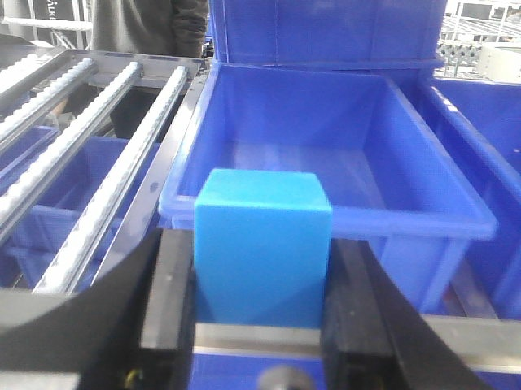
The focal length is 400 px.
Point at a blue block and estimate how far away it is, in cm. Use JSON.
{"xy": [261, 244], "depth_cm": 9.9}
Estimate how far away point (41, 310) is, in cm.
38.3
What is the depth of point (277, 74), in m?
0.805
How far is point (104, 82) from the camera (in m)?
1.326
